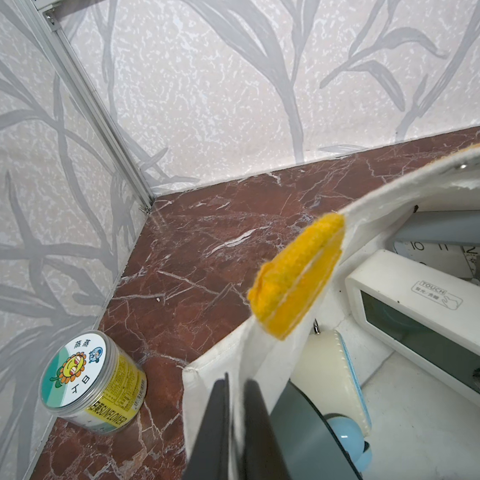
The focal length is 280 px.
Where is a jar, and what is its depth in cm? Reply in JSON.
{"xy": [94, 381], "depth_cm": 28.9}
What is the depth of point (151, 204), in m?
0.724
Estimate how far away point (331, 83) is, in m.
0.536
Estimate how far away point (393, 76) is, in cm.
52.1
